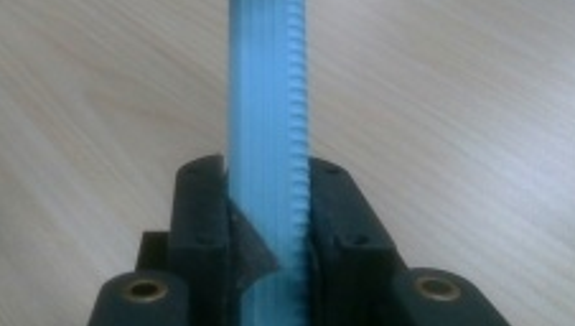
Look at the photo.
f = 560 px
the camera and the point at <428, 205> more than 20 cm apart? -> Yes.
Distance from camera: which is greater, the point at <199, 276> or the point at <67, 148>? -> The point at <67, 148>.
what is distance between the point at <34, 309> and the point at <67, 148> -> Around 7.6 cm.
